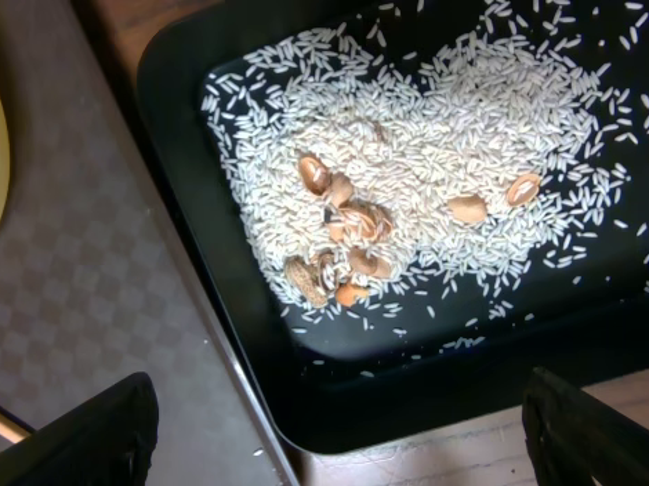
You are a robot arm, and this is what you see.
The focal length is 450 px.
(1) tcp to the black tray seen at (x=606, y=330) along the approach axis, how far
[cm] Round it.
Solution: 10 cm
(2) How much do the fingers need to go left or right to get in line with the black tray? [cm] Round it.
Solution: right 13 cm
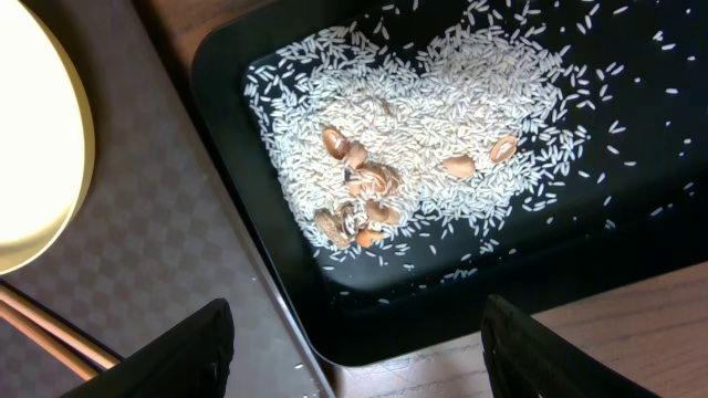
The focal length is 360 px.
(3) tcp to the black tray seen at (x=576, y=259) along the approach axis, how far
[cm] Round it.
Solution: 10 cm
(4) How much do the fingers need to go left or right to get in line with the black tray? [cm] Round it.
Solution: right 13 cm
